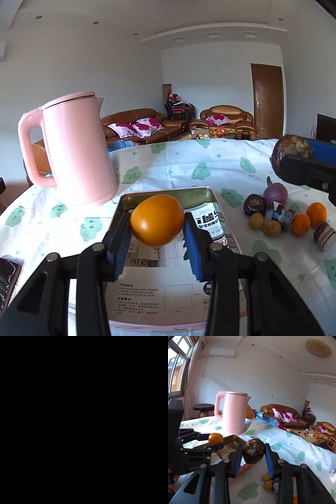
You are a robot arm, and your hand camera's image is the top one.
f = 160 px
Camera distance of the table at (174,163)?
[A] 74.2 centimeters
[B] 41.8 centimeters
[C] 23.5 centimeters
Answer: [B] 41.8 centimeters
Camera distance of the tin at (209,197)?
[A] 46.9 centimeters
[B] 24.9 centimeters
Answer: [B] 24.9 centimeters
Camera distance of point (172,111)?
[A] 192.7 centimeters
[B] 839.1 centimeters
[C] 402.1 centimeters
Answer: [C] 402.1 centimeters
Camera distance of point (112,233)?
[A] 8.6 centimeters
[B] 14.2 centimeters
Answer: [A] 8.6 centimeters
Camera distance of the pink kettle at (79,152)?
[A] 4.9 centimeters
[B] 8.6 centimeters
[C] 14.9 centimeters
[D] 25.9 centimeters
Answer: [D] 25.9 centimeters
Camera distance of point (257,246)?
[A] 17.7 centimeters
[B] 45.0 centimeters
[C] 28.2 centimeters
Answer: [A] 17.7 centimeters
